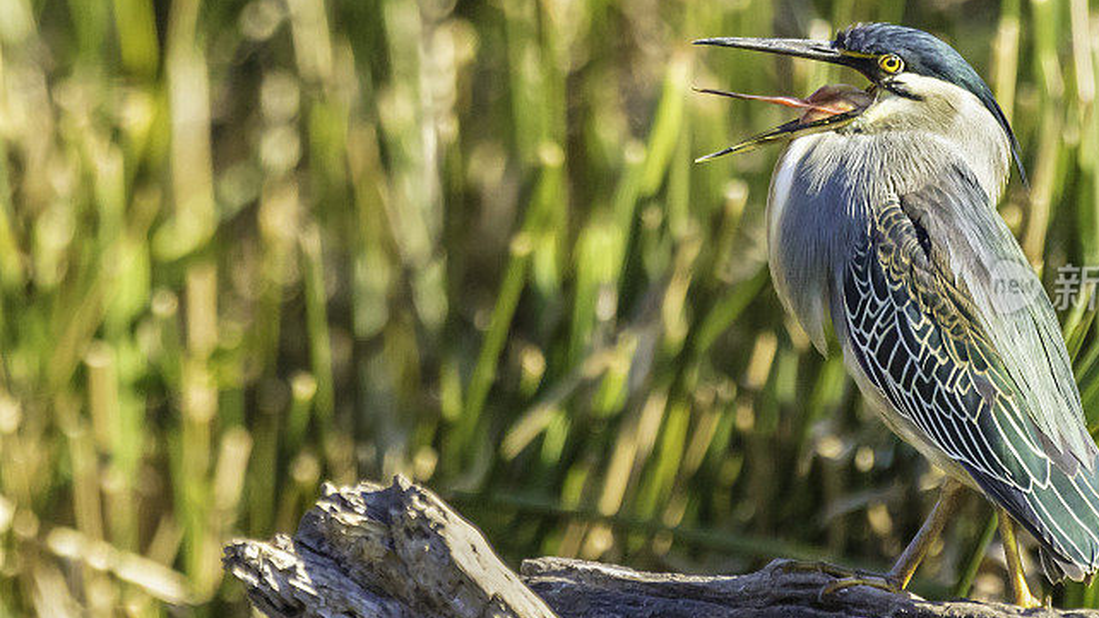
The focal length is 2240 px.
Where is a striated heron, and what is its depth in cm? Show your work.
Position in the image: (933, 291)
Endpoints: (825, 45), (1057, 579)
Size in pixels = sqrt((1057 - 825)^2 + (579 - 45)^2) = 582 px
True size: about 25.0 cm
Distance from the camera = focal length * true size / size in pixels = 2240 * 25.0 / 582 = 96.2 cm
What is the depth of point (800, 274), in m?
0.997
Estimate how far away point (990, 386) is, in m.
0.958
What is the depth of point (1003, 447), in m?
0.942
